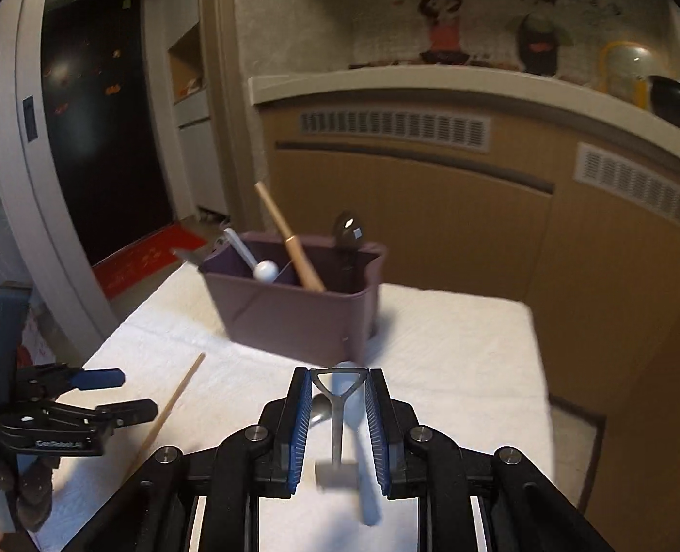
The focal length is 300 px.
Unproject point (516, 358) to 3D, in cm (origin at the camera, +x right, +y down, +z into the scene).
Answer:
(20.5, 9.2, 29.2)

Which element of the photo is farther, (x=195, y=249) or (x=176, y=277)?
(x=195, y=249)

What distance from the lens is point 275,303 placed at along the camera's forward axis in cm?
27.6

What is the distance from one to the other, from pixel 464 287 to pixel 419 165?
0.339 metres

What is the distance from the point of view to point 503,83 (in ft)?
1.392

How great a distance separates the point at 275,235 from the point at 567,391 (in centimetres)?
86.5

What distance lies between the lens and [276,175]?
1058mm

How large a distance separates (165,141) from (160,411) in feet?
7.337

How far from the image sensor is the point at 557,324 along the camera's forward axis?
0.590 m

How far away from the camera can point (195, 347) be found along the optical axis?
34.4cm

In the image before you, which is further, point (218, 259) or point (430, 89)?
point (430, 89)

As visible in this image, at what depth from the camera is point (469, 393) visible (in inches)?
10.39

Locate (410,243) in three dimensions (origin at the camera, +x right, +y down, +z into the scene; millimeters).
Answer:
(195, -92, 809)

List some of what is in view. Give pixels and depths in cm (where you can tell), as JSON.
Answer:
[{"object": "triangular loop handle", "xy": [338, 406]}, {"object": "purple utensil bin", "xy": [294, 304], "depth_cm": 26.8}]

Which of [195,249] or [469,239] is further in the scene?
[195,249]

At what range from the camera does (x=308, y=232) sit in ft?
3.600

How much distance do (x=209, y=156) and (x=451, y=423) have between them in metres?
1.919

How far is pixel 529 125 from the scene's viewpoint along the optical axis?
1.489 feet
